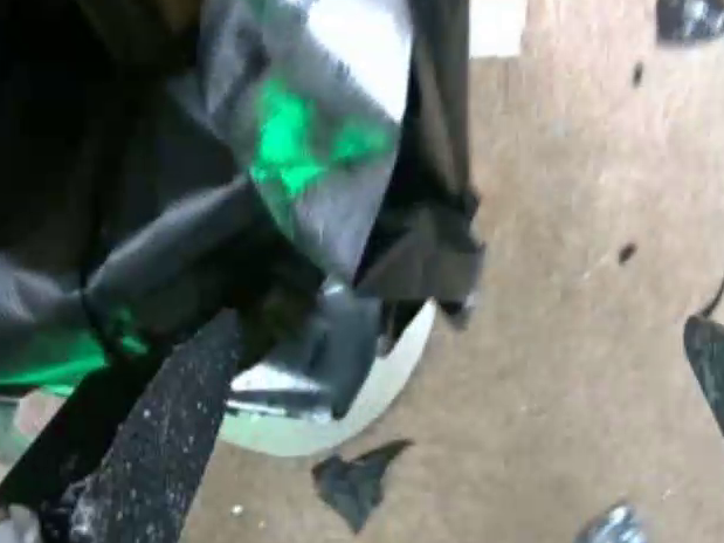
Tell me the distance from the camera to the spot at pixel (x=608, y=7). Answer in a sentence.

In this image, the depth of the spot at pixel (x=608, y=7) is roughly 447 mm.

How far is the spot at pixel (x=512, y=39) from the spot at pixel (x=609, y=489)? Answer in a sentence.

The Euclidean distance from the spot at pixel (x=512, y=39) to the spot at pixel (x=609, y=489) measures 278 mm.

camera distance: the spot at pixel (x=512, y=39) less than the spot at pixel (x=590, y=359)? (Y/N)

N

